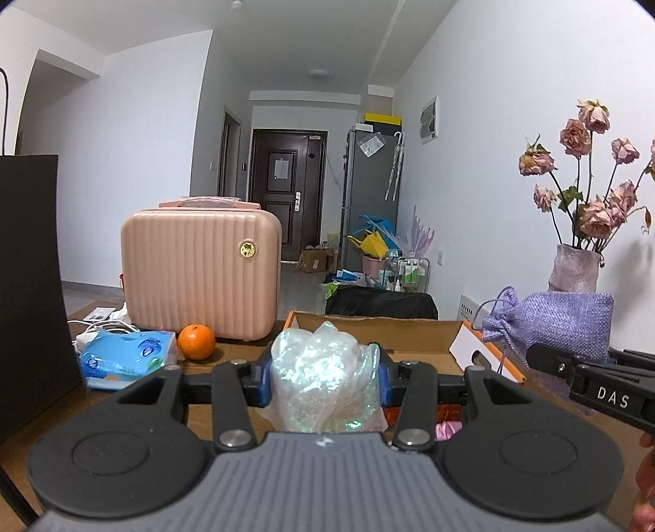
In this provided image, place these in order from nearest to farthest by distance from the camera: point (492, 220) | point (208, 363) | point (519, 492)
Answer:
point (519, 492) < point (208, 363) < point (492, 220)

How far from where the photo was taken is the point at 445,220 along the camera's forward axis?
6.203 feet

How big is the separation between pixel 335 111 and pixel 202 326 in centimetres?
469.1

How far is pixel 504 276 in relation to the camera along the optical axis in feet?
3.933

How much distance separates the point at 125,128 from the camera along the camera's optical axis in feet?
7.517

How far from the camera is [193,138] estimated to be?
2387mm

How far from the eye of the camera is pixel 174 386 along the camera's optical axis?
0.269 ft

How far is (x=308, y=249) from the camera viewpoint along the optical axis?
15.052 ft

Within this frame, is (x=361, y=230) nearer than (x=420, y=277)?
No

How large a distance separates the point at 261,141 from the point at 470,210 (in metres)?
3.888

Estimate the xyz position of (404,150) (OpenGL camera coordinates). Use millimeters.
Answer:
(790, 1247, -2851)

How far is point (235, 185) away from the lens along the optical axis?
152.26 inches

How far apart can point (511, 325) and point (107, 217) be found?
3.332m

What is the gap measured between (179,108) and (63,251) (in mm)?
2090

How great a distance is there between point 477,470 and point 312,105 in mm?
4986

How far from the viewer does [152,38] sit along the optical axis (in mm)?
2036

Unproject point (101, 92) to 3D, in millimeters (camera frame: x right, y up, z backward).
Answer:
(-2393, 1932, -2162)

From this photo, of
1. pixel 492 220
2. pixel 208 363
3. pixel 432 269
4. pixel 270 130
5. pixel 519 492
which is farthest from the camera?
pixel 270 130

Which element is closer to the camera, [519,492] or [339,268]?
[519,492]

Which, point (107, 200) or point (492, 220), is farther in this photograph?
point (107, 200)

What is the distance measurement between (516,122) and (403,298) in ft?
3.156

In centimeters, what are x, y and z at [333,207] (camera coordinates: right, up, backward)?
(11.9, 105.6, -478.7)

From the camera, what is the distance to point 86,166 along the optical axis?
7.672 ft
